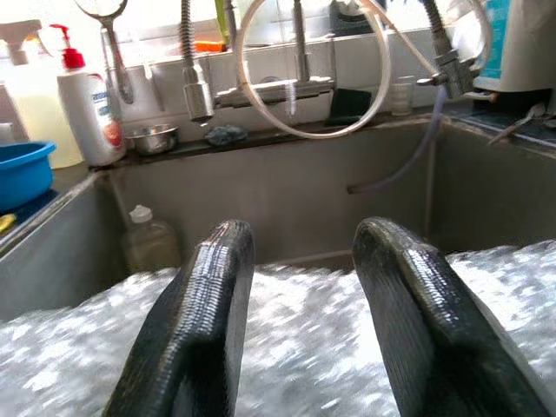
**Compared to 100 mm, is the small steel bowl wider? (Y/N)**
N

**Looking at this photo, what's the depth of the small steel bowl? In millimeters, please. A rough figure will do. Tell me briefly.**
The depth is 526 mm.

